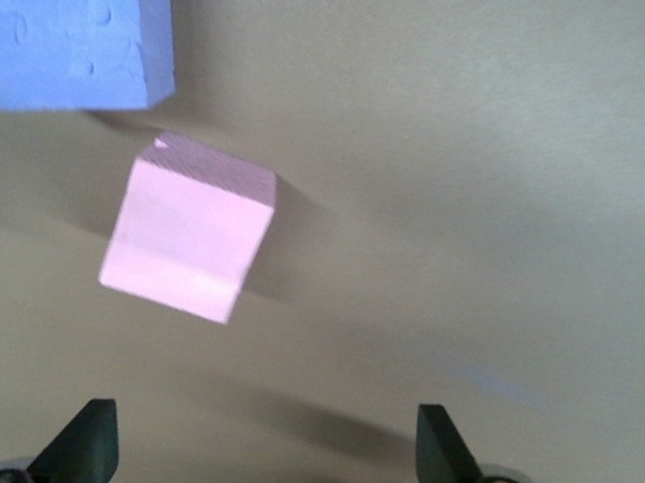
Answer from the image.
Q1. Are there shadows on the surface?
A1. Yes, there are several soft shadows on the surface.

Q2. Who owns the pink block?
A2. I can't tell from the photo who owns it.

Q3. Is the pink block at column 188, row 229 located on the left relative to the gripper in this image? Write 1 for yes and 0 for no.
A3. 1

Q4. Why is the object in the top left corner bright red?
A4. It isn't red; the object in the top left corner is blue.

